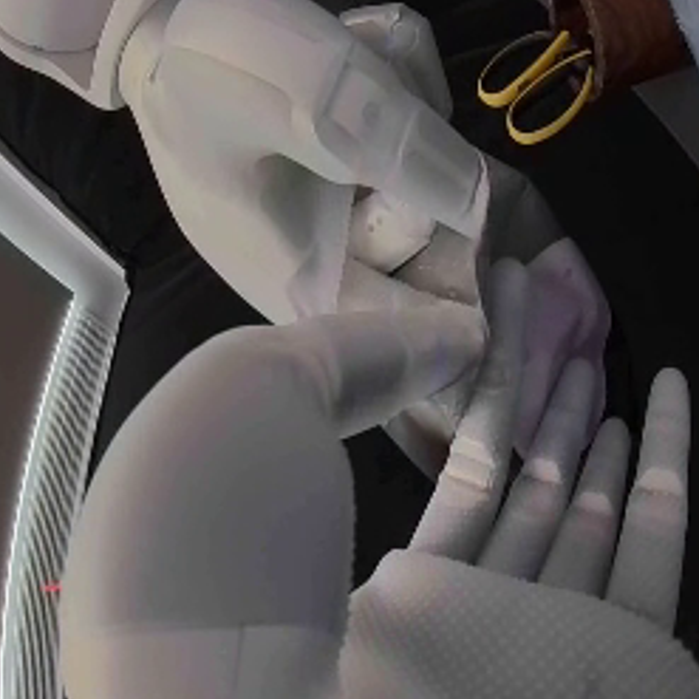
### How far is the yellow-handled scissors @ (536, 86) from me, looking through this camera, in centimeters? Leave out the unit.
24.3

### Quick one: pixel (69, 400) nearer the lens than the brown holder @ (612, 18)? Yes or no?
no

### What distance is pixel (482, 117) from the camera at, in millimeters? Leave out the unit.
789

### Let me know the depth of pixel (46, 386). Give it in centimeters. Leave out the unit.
111.2

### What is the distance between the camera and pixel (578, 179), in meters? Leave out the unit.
0.630

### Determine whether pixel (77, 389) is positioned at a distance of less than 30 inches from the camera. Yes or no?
no

